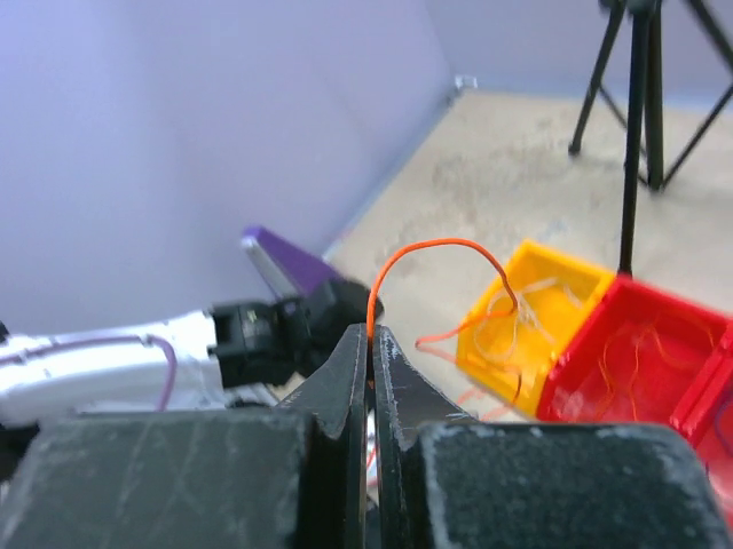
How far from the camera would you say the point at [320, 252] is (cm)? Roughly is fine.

92

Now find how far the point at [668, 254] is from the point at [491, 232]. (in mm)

240

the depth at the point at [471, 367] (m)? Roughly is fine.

0.56

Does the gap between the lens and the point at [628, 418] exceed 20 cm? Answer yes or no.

Yes

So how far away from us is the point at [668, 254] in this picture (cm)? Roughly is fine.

55

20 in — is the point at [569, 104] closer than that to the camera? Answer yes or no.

No

